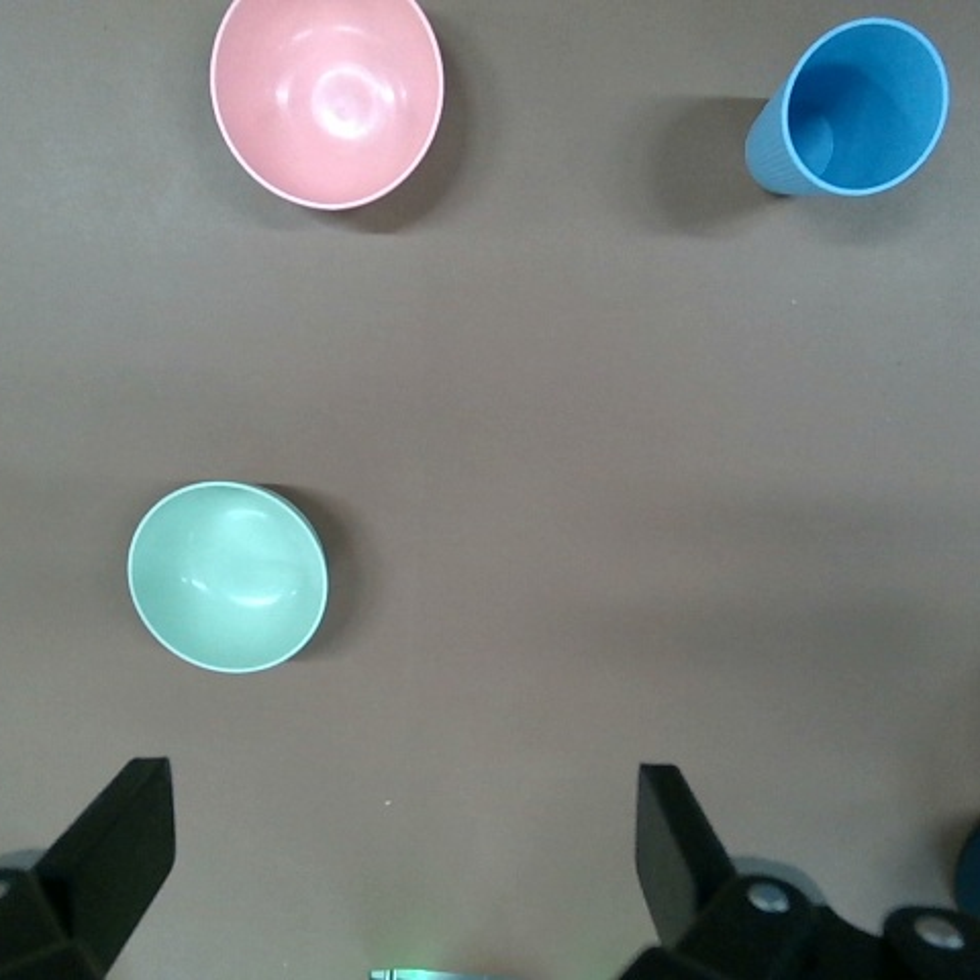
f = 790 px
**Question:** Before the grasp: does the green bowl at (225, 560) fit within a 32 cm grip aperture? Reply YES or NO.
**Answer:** YES

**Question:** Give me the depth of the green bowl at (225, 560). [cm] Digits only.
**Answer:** 57.3

